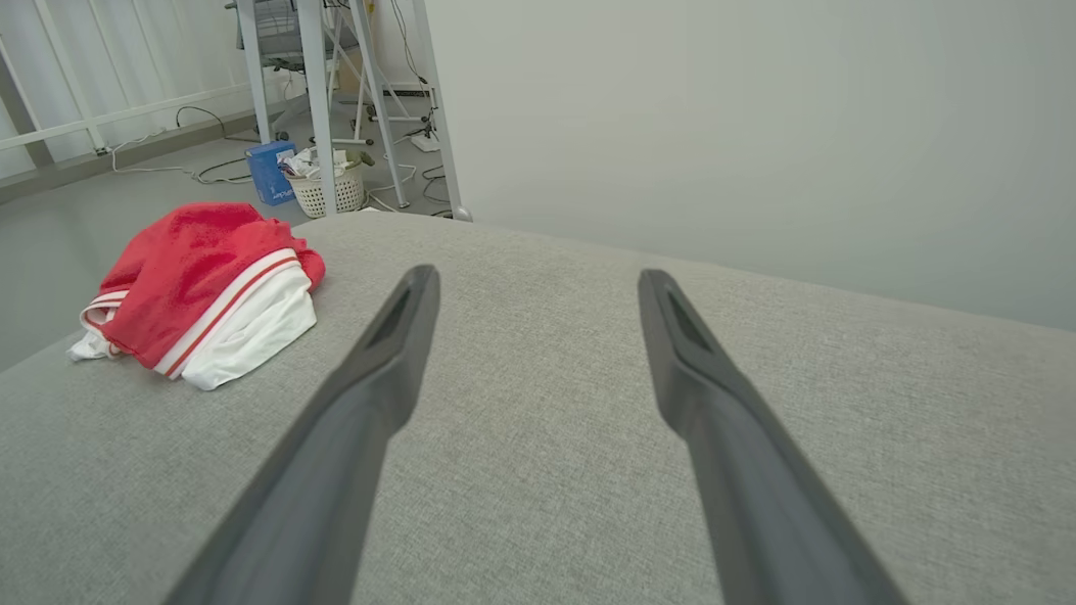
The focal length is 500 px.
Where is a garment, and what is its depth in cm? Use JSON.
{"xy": [199, 303], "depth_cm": 36.9}
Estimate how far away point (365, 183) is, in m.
1.870
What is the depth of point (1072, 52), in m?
0.380
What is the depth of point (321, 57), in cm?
118.8
